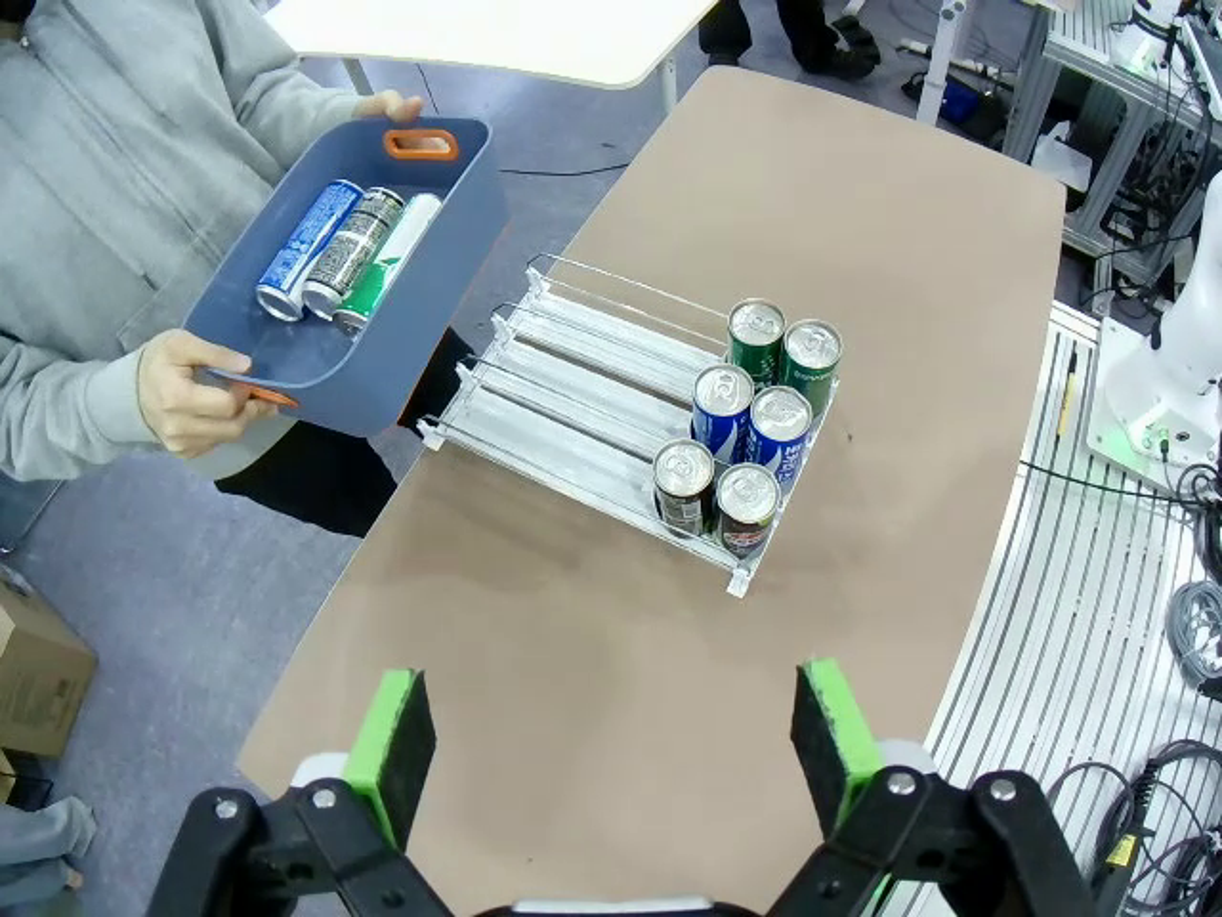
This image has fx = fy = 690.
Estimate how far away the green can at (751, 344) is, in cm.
62.2
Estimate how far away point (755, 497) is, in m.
0.545
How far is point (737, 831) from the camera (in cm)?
54.7
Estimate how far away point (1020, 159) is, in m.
1.580
